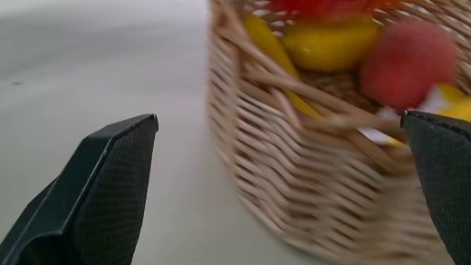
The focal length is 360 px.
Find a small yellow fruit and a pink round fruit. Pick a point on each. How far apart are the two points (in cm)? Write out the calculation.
Small yellow fruit: pixel (330, 43), depth ≈ 24.9 cm
Pink round fruit: pixel (407, 62), depth ≈ 23.0 cm
Offset across the image ≈ 4.8 cm
Depth offset = 24.9 - 23.0 = 1.9 cm
Distance = √(offset across the image² + depth offset²) = √(4.8² + 1.9²) = 5.2 cm
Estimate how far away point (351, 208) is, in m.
0.144
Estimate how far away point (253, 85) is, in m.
0.147
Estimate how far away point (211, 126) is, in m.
0.200
